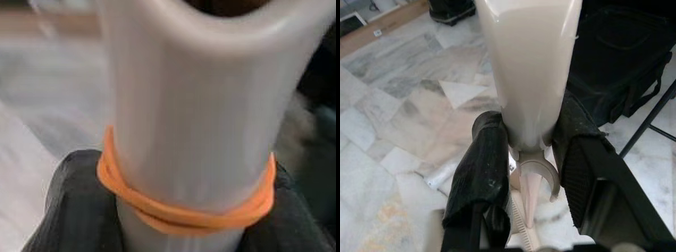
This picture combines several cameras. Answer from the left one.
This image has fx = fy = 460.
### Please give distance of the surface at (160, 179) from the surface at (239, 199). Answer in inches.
0.4

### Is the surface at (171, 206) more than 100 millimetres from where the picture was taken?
no

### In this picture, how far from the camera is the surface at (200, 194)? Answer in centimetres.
6.0

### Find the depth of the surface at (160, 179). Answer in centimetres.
6.1

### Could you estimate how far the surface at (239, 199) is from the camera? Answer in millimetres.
61

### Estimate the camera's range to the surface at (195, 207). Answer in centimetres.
6.1

